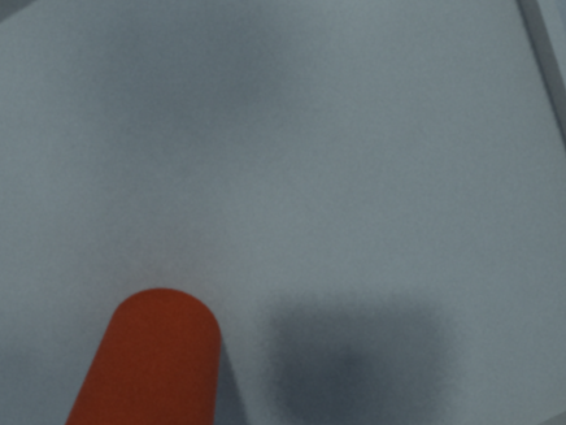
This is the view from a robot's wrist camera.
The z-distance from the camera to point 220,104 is 5.4 inches.
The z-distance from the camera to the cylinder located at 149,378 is 4.7 inches.
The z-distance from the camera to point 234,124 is 5.5 inches.
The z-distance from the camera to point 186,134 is 5.5 inches.
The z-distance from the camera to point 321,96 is 5.4 inches.
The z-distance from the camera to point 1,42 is 5.1 inches.
